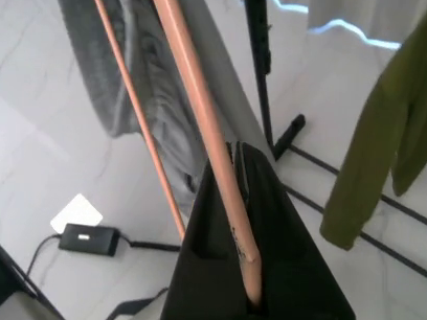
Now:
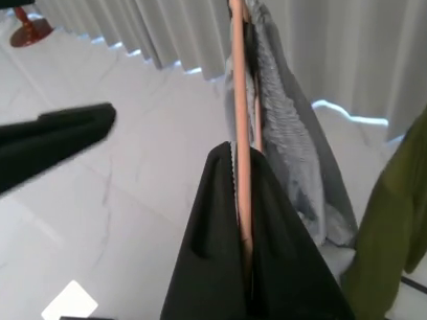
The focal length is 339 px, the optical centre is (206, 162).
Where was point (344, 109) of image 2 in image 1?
[362, 31]
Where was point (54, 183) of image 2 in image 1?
[56, 97]
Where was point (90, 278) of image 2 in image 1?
[94, 190]
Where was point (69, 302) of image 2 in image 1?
[75, 212]
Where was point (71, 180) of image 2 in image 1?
[73, 94]
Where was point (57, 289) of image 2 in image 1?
[62, 198]
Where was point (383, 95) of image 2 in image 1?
[405, 19]
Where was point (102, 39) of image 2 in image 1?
out of view
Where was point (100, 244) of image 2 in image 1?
[103, 158]
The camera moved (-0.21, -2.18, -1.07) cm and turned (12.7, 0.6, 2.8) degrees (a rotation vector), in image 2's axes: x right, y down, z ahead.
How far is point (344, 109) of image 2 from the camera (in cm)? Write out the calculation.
Same point in image 1: (362, 31)
Lens distortion: small
Without the rotation = (362, 31) rotated by (-12.7, -0.6, -2.8) degrees = (344, 105)
Disparity in y = 105 − 109 = -4 px, too small to triangulate
Depth ≈ 146.9 cm
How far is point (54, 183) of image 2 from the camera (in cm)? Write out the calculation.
Same point in image 1: (56, 97)
Lens distortion: small
Without the rotation = (56, 97) rotated by (-12.7, -0.6, -2.8) degrees = (53, 180)
Disparity in y = 180 − 183 = -3 px, too small to triangulate
Depth ≈ 161.3 cm
